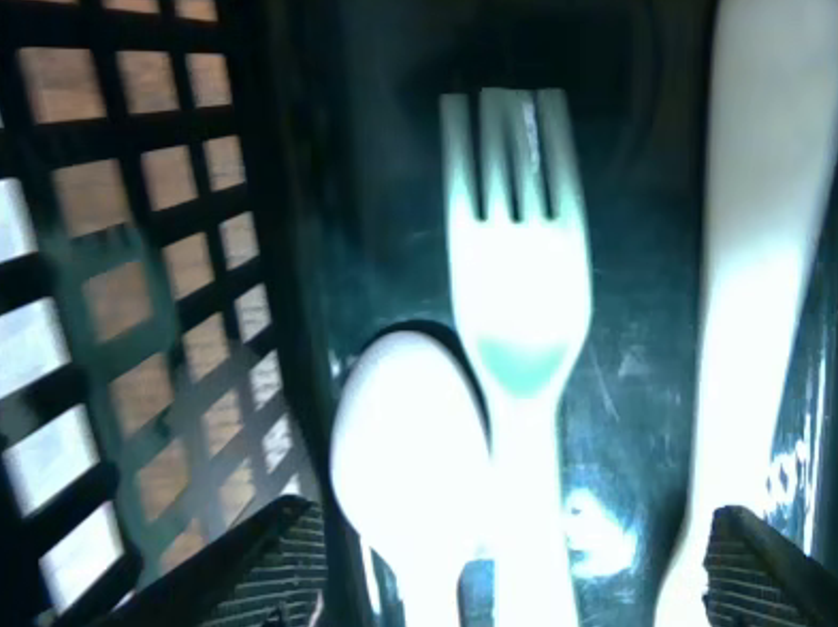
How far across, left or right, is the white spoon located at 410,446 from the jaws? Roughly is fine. 2 cm left
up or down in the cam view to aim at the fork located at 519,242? up
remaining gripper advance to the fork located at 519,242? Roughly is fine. approx. 4 cm
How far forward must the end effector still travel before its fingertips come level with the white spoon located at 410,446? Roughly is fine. approx. 4 cm
